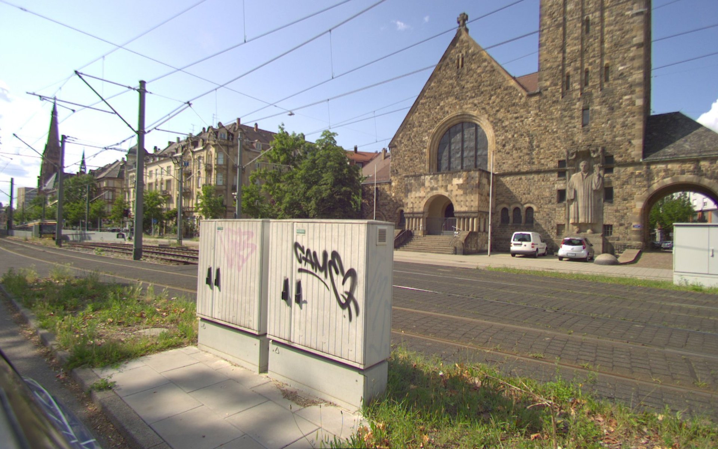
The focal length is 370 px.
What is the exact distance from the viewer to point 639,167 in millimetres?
26337

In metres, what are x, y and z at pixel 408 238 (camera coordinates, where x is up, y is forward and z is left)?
(-1.41, 34.29, -5.11)

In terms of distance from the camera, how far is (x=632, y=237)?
26.5 meters

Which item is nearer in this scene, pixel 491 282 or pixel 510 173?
pixel 491 282

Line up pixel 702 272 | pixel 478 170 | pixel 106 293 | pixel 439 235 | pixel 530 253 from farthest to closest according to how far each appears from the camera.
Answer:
1. pixel 439 235
2. pixel 478 170
3. pixel 530 253
4. pixel 702 272
5. pixel 106 293

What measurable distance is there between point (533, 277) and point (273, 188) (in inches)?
1381

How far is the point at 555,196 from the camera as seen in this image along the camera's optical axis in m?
29.9

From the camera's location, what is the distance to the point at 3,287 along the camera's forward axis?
320 inches

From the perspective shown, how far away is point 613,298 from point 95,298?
10940 mm

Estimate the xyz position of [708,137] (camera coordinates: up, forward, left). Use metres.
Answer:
(5.58, 24.85, -23.64)

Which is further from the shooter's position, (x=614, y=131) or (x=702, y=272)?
(x=614, y=131)

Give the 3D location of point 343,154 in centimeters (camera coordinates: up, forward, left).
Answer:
(701, 3926, 103)

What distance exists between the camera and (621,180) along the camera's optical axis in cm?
2705

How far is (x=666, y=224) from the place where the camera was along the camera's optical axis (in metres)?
79.2

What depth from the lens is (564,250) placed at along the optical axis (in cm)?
2443

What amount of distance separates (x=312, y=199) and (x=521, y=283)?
30.8m

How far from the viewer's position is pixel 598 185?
27483 millimetres

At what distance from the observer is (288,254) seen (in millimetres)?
3248

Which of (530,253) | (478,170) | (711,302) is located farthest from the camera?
(478,170)

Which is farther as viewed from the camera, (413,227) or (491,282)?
(413,227)

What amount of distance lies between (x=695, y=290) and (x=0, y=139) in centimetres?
8252

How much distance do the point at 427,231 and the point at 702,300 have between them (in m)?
25.8

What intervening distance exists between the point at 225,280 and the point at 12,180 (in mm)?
53724
